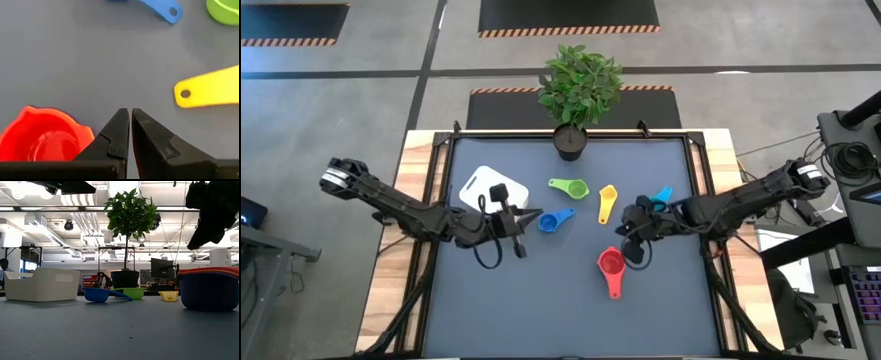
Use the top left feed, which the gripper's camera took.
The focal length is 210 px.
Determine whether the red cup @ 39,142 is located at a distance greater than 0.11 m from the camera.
yep
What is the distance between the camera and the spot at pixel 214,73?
Roughly 0.221 m from the viewpoint.
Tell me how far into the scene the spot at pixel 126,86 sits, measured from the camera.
Maybe 0.241 m.
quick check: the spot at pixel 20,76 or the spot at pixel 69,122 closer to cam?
I'd say the spot at pixel 69,122.
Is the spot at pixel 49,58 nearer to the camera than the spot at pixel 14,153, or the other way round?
The spot at pixel 14,153 sits closer.
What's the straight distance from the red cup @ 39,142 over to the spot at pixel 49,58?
Estimated: 0.115 m.
